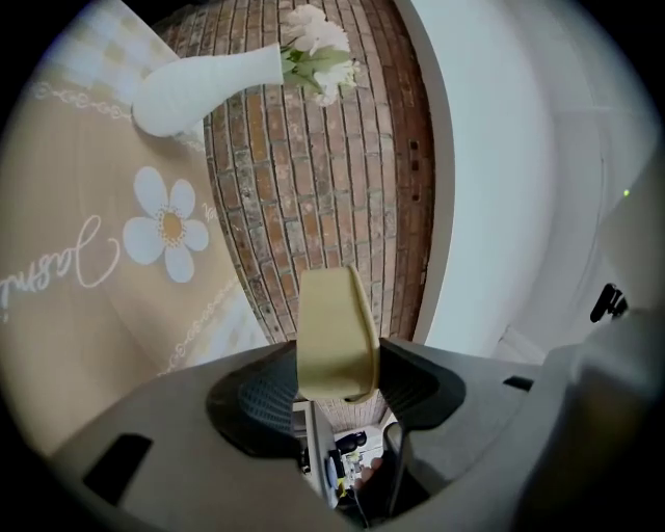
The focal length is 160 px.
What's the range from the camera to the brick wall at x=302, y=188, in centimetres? It's roughly 46.6 centimetres from the lens.
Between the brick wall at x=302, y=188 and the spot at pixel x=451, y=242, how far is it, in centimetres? 54.7 centimetres or so.
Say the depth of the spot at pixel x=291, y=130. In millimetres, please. About 388 millimetres.
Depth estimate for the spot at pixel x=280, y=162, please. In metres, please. 0.421 metres.
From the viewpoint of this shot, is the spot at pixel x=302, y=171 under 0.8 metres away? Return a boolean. true
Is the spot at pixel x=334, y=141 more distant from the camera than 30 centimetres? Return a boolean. true
